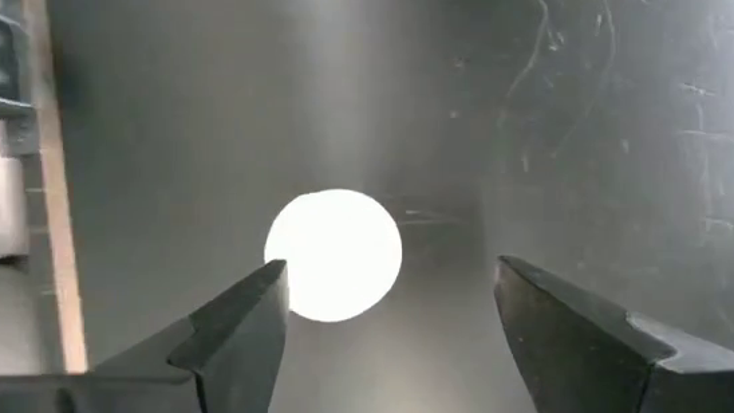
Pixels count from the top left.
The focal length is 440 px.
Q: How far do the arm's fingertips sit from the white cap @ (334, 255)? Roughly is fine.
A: 4 cm
